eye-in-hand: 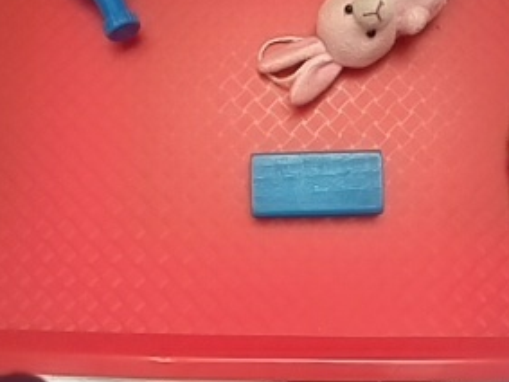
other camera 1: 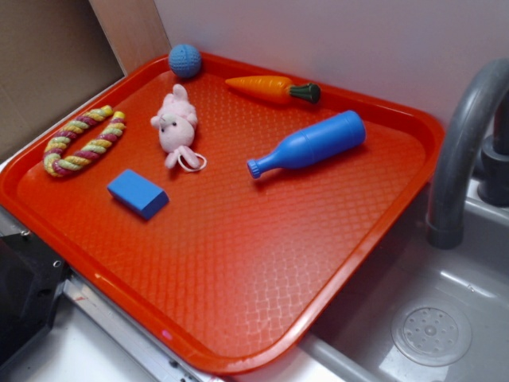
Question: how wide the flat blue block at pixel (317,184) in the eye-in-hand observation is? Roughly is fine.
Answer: 3 cm

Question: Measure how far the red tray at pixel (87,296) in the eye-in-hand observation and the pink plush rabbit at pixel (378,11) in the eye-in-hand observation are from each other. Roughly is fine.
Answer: 20 cm

